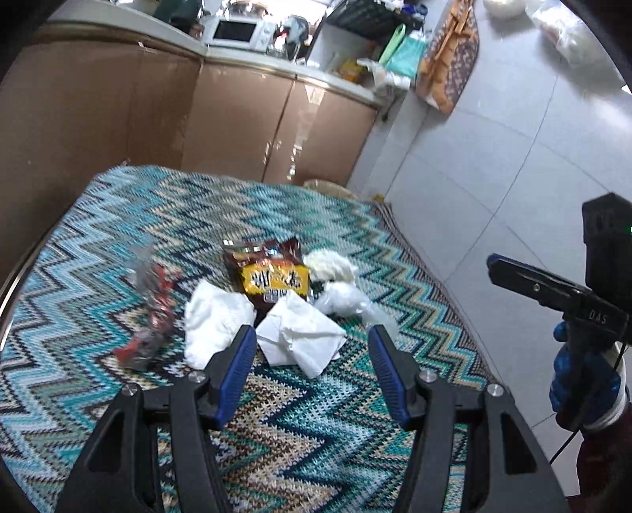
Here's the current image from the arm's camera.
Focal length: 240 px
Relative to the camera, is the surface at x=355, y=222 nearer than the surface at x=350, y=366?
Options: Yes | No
No

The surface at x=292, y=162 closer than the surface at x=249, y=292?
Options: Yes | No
No

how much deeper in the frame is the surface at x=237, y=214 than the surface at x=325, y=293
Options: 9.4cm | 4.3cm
9.4cm

